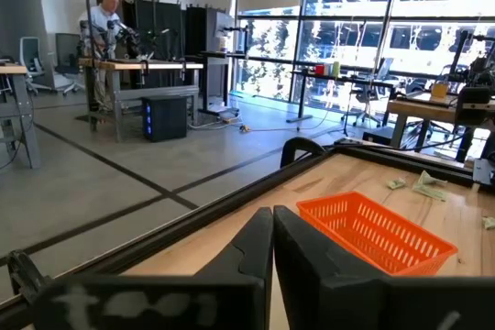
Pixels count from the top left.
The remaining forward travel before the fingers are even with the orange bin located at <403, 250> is 21.4 centimetres.
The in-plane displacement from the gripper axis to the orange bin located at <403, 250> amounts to 18.3 centimetres to the right and 16.7 centimetres down.
